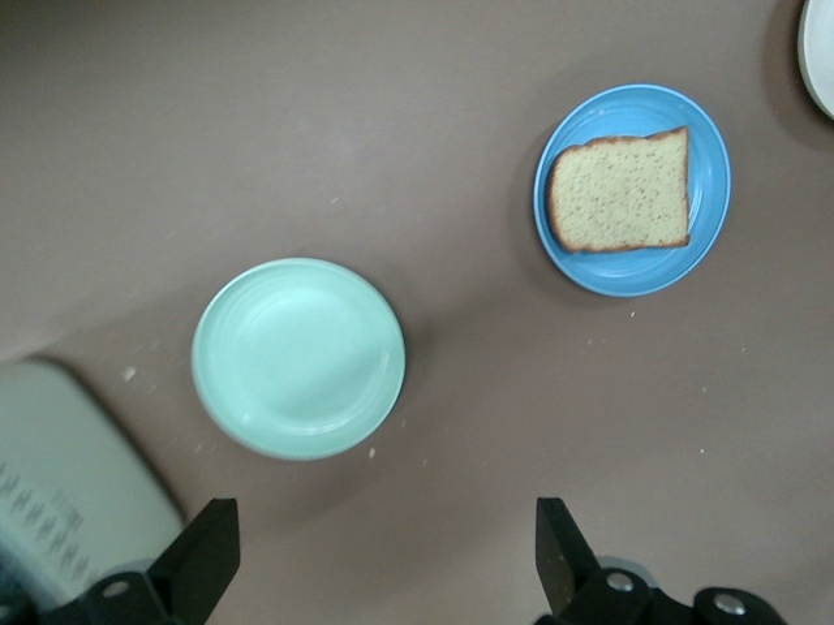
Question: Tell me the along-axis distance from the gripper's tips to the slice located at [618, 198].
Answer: roughly 0.326 meters

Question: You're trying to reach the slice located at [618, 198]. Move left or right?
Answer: right

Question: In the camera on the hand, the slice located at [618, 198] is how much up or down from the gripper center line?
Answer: up: 0.148 meters

